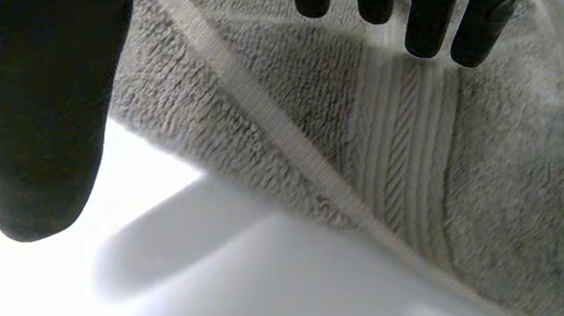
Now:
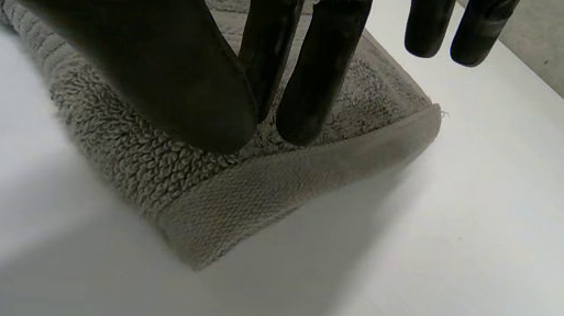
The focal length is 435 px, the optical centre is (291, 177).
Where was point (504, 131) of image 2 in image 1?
out of view
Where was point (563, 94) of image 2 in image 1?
out of view
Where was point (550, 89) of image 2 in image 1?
out of view
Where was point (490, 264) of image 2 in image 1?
out of view
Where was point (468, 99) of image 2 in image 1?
out of view
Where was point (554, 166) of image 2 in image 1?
out of view
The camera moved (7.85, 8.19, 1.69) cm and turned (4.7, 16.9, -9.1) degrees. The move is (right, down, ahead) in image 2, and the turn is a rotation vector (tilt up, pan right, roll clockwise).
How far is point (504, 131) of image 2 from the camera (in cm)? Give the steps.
In image 1: out of view, so can't triangulate
Depth: about 40.8 cm
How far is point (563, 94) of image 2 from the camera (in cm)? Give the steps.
In image 1: out of view, so can't triangulate
Depth: about 56.3 cm
